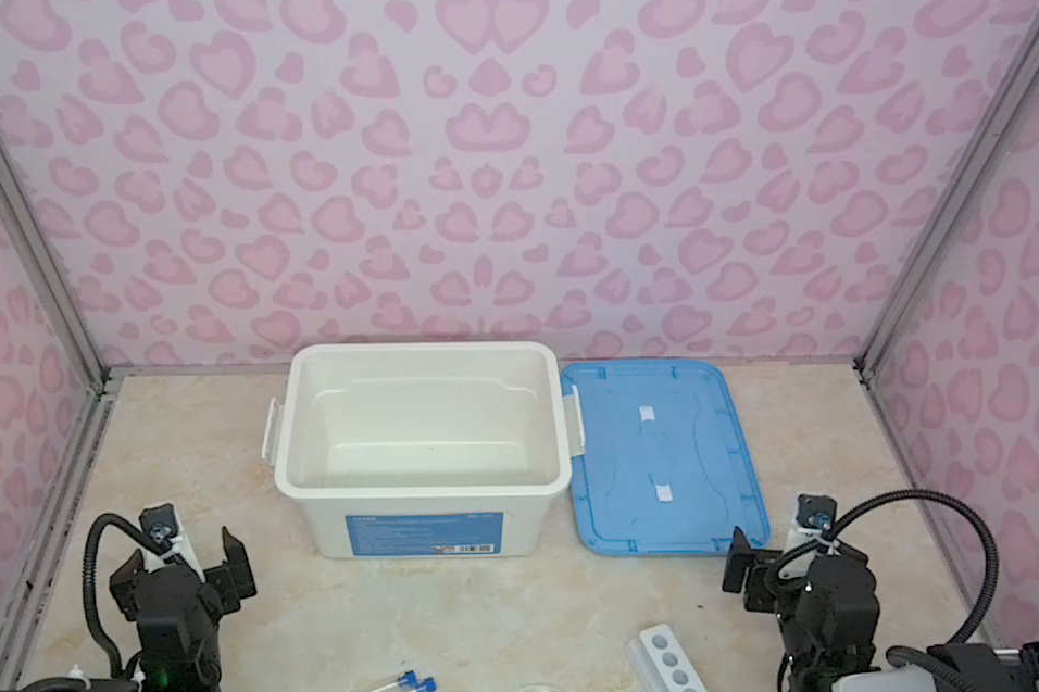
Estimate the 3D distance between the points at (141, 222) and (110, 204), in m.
0.043
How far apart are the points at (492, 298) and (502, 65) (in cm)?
32.9
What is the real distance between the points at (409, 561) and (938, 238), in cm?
81.2
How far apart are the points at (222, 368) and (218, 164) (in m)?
0.353
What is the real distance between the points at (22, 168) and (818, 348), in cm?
115.1
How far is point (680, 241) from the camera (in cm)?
109.9
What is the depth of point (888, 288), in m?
1.165
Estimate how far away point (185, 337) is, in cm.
122.2
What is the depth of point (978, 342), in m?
1.039
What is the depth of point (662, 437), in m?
1.138
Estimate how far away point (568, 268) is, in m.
1.141
